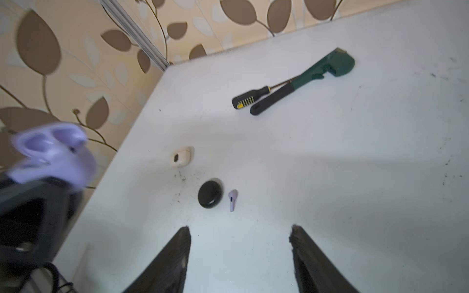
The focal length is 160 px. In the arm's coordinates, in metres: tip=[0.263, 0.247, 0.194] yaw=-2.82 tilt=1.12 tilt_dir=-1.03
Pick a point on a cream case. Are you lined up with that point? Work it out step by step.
Cream case: at (181, 157)
Going straight down, the gripper lands at: (291, 252)
Error right in the image ≈ -0.215 m
Error up in the image ≈ 0.180 m
Image right, in the arm's axes = (cos(yaw), sin(yaw)) = (cos(-2.82), sin(-2.82)) = (-0.949, -0.316)
Image up, in the arm's axes = (-sin(yaw), cos(yaw)) = (0.316, -0.949)
Move = error right × image right + error up × image up = -0.215 × (-0.949, -0.316) + 0.180 × (0.316, -0.949) = (0.261, -0.103) m
New position = tip + move = (0.263, 0.247) + (0.261, -0.103) = (0.524, 0.144) m
Length of the move = √(0.261² + (-0.103)²) = 0.281 m
Lined up (within 0.02 m)? 0.281 ≥ 0.02, so no
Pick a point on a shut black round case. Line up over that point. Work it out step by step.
Shut black round case: at (210, 193)
Going straight down, the gripper lands at: (291, 252)
Error right in the image ≈ -0.130 m
Error up in the image ≈ 0.091 m
Image right, in the arm's axes = (cos(yaw), sin(yaw)) = (cos(-2.82), sin(-2.82)) = (-0.949, -0.316)
Image up, in the arm's axes = (-sin(yaw), cos(yaw)) = (0.316, -0.949)
Move = error right × image right + error up × image up = -0.130 × (-0.949, -0.316) + 0.091 × (0.316, -0.949) = (0.152, -0.045) m
New position = tip + move = (0.263, 0.247) + (0.152, -0.045) = (0.415, 0.202) m
Length of the move = √(0.152² + (-0.045)²) = 0.159 m
Already lined up (within 0.02 m)? 0.159 ≥ 0.02, so no
